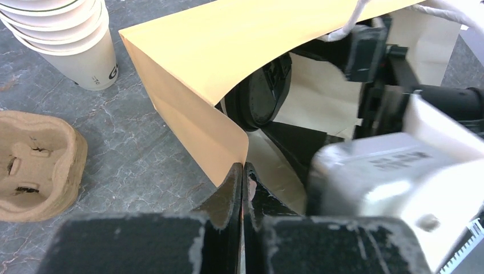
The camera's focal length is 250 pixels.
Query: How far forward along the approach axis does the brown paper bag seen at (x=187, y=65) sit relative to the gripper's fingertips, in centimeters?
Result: 3.7 centimeters
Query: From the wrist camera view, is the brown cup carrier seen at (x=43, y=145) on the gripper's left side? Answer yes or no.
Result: yes
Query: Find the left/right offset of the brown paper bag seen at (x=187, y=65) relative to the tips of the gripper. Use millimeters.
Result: left by 30 millimeters
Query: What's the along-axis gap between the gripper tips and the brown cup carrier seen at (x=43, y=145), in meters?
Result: 0.088 meters
